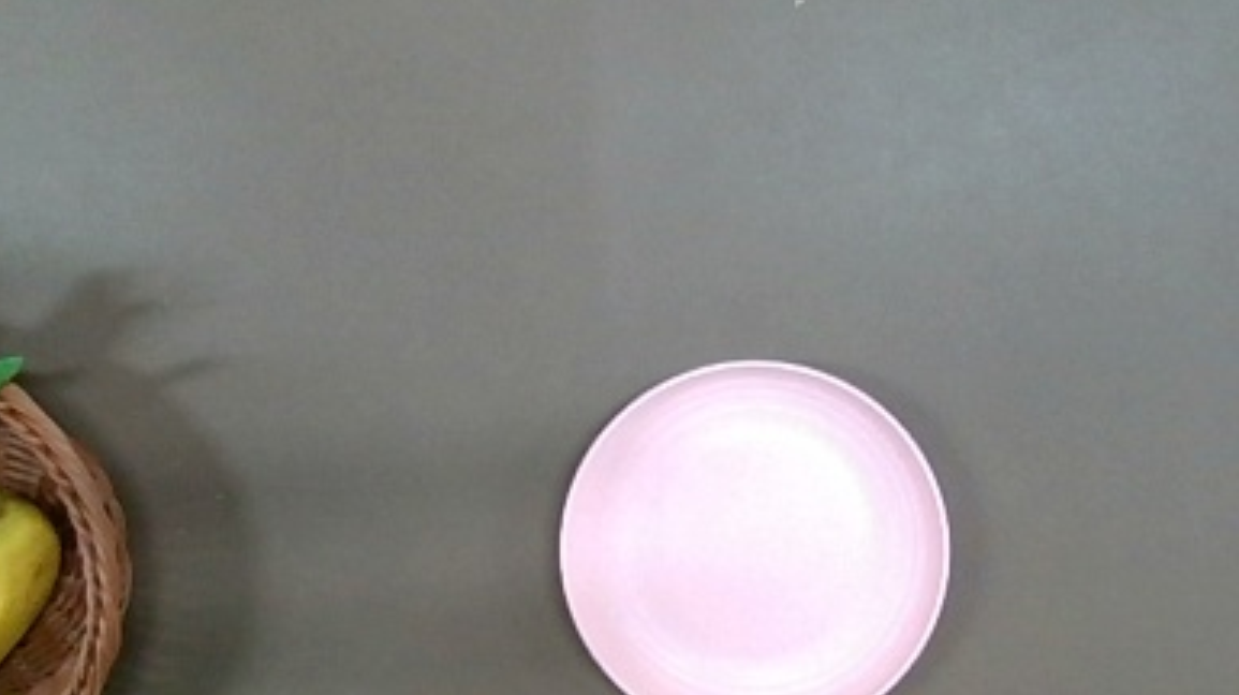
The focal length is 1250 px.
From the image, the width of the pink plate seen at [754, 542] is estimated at 19.6 cm.
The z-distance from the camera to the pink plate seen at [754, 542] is 64.3 cm.
